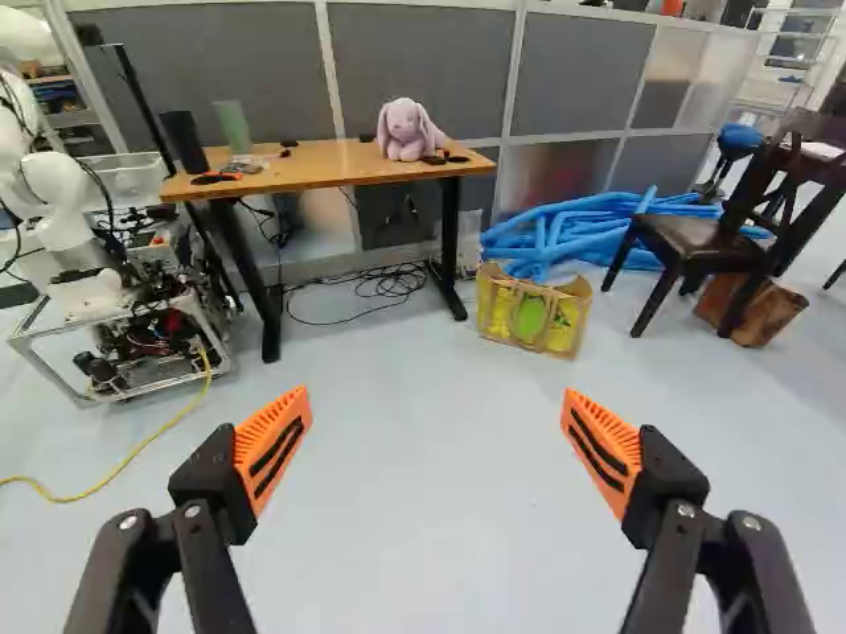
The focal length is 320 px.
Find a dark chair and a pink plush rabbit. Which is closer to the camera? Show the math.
Dark chair: pixel (688, 238), depth ≈ 131.4 cm
Pink plush rabbit: pixel (407, 130), depth ≈ 109.4 cm
Comparison: 109.4 < 131.4
Closer to the camera: pink plush rabbit
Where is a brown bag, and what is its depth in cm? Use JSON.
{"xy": [752, 313], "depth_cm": 140.6}
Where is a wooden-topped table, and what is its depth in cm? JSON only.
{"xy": [311, 173], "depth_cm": 103.6}
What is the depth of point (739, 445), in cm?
108.1
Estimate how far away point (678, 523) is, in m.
0.101
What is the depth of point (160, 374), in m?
1.196
